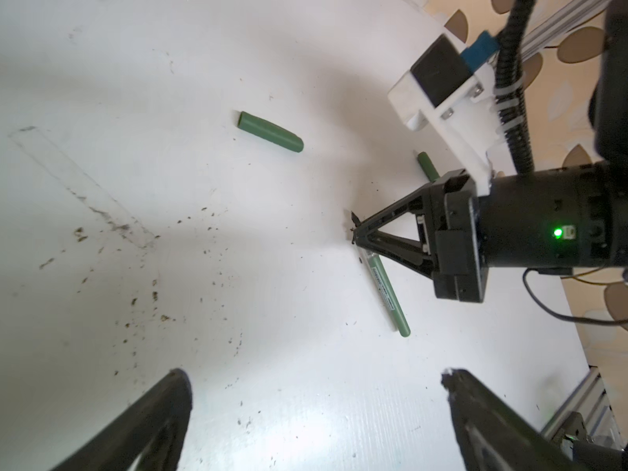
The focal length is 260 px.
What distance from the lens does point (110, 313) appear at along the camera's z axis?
0.483 ft

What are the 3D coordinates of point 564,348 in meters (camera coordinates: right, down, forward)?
(0.468, 0.197, 0.476)

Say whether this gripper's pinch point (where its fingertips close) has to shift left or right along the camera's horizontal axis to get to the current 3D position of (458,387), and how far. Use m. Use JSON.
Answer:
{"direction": "right", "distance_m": 0.047}

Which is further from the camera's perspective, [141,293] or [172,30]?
[172,30]

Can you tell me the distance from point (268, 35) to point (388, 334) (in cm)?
30.1

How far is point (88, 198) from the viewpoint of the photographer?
0.155 meters

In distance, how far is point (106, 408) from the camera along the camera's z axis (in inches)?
5.40

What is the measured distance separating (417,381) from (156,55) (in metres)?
0.345

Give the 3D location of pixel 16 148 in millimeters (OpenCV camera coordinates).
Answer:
(-158, -43, 144)

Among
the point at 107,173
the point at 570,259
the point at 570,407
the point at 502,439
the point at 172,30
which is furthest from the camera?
the point at 570,407

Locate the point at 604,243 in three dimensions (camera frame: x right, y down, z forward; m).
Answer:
(0.149, 0.004, 0.131)

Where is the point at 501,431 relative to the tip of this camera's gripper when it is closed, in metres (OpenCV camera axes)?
(0.047, -0.003, -0.028)

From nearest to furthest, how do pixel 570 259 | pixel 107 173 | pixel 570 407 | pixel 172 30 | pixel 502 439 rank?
pixel 502 439 < pixel 570 259 < pixel 107 173 < pixel 172 30 < pixel 570 407

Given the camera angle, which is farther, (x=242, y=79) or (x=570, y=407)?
(x=570, y=407)

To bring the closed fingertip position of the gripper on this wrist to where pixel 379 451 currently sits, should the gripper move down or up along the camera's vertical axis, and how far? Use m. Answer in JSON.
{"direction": "down", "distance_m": 0.116}

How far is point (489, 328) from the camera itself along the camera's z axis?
0.352m

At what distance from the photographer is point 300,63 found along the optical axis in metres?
0.280

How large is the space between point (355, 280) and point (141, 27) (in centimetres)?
25.2

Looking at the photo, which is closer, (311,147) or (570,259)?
(570,259)

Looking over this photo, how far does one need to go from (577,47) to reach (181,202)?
90.5 cm

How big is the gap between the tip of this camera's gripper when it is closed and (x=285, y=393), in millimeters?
109

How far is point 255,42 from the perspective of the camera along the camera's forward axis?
0.253 metres

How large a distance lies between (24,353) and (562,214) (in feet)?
0.915

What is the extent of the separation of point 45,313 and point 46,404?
0.039 meters

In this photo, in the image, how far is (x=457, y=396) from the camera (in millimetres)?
87

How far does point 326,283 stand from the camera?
0.746 ft

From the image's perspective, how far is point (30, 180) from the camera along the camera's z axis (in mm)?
143
